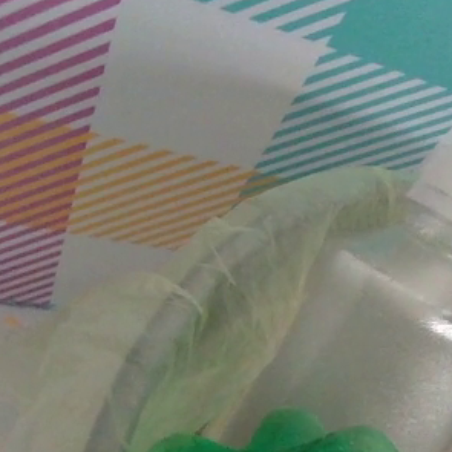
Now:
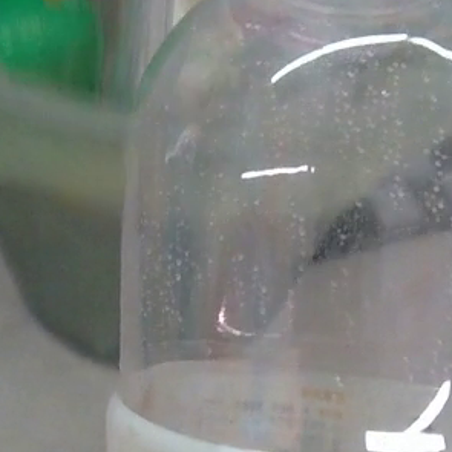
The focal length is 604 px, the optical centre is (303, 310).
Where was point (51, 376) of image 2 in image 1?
out of view
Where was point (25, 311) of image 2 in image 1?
out of view
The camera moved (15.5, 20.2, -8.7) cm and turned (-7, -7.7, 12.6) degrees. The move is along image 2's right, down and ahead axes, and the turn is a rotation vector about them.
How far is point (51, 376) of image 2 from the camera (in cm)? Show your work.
Match in image 1: out of view, so can't triangulate
Depth ≈ 42.0 cm
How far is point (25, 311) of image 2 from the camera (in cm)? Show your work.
Match in image 1: out of view, so can't triangulate
Depth ≈ 43.6 cm
